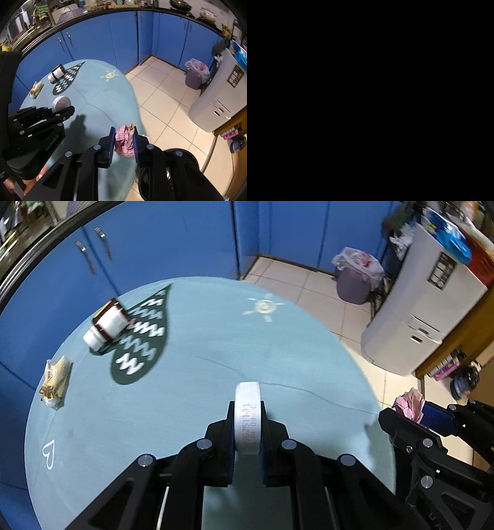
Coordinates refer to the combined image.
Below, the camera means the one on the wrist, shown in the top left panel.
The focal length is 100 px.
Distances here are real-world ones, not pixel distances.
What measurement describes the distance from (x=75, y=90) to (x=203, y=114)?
893 millimetres

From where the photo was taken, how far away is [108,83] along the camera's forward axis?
23.4 cm

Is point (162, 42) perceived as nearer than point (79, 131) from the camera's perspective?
No

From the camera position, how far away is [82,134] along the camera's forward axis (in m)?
0.170

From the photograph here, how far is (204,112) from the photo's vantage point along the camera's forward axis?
572mm

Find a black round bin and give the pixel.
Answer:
(191, 157)

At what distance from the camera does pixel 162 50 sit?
1.105 m

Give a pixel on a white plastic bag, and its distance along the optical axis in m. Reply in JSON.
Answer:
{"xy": [196, 66], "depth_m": 0.743}

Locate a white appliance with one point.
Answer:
[219, 100]

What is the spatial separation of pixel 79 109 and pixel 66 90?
3.84 inches

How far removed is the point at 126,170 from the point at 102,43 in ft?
2.613

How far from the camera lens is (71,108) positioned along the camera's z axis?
14.9cm

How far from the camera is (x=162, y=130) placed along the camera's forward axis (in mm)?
744

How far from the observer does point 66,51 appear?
0.465 meters

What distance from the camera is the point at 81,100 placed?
21.4cm

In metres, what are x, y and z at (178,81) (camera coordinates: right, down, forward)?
(0.684, -0.299, 1.021)

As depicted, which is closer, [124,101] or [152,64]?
[124,101]

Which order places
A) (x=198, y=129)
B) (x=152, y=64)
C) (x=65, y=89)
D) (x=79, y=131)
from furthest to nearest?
(x=152, y=64)
(x=198, y=129)
(x=65, y=89)
(x=79, y=131)

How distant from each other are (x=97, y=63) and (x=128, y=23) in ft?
2.407

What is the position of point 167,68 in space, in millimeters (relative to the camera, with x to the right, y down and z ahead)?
(613, -515, 1162)
